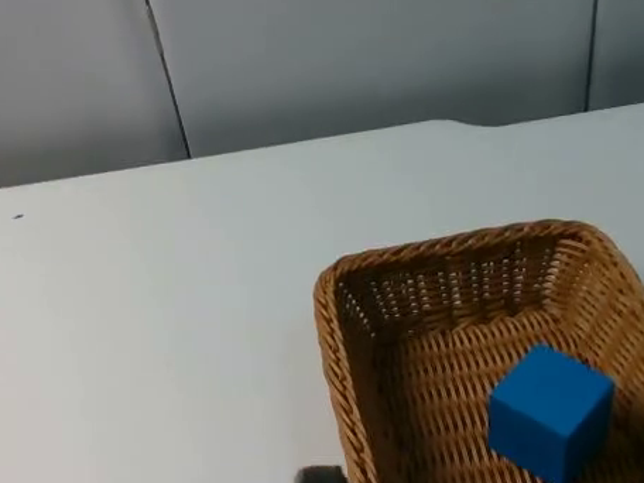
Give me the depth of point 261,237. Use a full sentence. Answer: The camera is separated from point 261,237 by 72.9 centimetres.
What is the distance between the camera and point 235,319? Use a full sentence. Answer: Relative to the camera, point 235,319 sits at a depth of 65.2 centimetres.
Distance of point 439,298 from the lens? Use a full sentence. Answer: The z-distance from the camera to point 439,298 is 60.1 centimetres.
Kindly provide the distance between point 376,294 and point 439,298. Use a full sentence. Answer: The distance separating point 376,294 and point 439,298 is roughly 4.5 centimetres.
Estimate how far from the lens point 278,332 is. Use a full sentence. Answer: Point 278,332 has a depth from the camera of 63.5 centimetres.
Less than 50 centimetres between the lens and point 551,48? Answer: no
